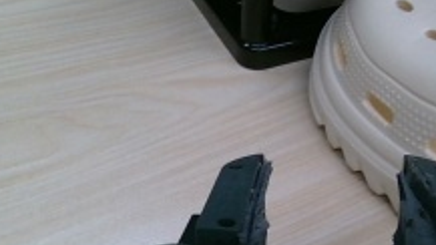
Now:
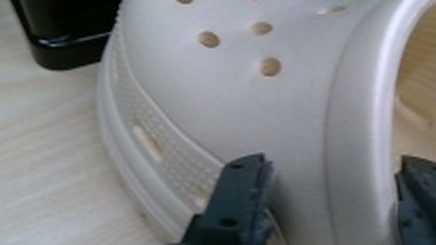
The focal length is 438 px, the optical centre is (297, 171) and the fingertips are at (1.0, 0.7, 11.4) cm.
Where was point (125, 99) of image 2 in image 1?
[359, 79]
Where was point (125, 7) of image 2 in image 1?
[355, 14]
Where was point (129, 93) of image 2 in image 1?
[364, 75]
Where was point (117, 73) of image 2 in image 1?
[344, 62]
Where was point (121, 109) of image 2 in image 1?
[349, 88]
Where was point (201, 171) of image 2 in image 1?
out of view
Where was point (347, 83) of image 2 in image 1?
out of view
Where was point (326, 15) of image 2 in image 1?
out of view
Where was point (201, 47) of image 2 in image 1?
[431, 40]
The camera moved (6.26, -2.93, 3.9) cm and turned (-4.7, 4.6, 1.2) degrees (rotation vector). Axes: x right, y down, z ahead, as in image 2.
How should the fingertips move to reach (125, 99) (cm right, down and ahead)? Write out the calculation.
In image 1: (359, 79)
Lens distortion: small
Corrected for the turn = (359, 79) rotated by (4.7, -4.6, -1.2) degrees = (322, 41)
Parallax in x = 322 − 125 = 197 px
Pixels from centre = 322 − 297 = 25 px
Depth = (focal length × move right − pixels from centre × move ahead) ÷ parallax = (438 × 6.26 − 25 × 3.9) ÷ 197 = (2741.88 − 97.5) ÷ 197 = 2644.38 ÷ 197 = 13.4 cm
Right of the camera = (x − centre x) × depth ÷ focal length = (125 − 297) × 13.4 ÷ 438 = -5.3 cm
Down from the camera = (y − centre y) × depth ÷ focal length = (99 − 171) × 13.4 ÷ 438 = -2.2 cm
Offset = (right, down, depth) − fingertips = (-5.3, -2.2, 13.4) − (1.0, 0.7, 11.4) = (-6.3, -2.9, 2.0) cm
Between the fingers? no
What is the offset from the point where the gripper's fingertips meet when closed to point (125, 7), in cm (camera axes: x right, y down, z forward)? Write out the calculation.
In image 1: (355, 14)
Lens distortion: small
Corrected for the turn = (355, 14) rotated by (4.7, -4.6, -1.2) degrees = (317, -27)
Parallax in x = 317 − 125 = 192 px
Pixels from centre = 317 − 297 = 20 px
Depth = (focal length × move right − pixels from centre × move ahead) ÷ parallax = (438 × 6.26 − 20 × 3.9) ÷ 192 = (2741.88 − 78) ÷ 192 = 2663.88 ÷ 192 = 13.9 cm
Right of the camera = (x − centre x) × depth ÷ focal length = (125 − 297) × 13.9 ÷ 438 = -5.5 cm
Down from the camera = (y − centre y) × depth ÷ focal length = (7 − 171) × 13.9 ÷ 438 = -5.2 cm
Offset = (right, down, depth) − fingertips = (-5.5, -5.2, 13.9) − (1.0, 0.7, 11.4) = (-6.5, -5.9, 2.5) cm
Between the fingers? no
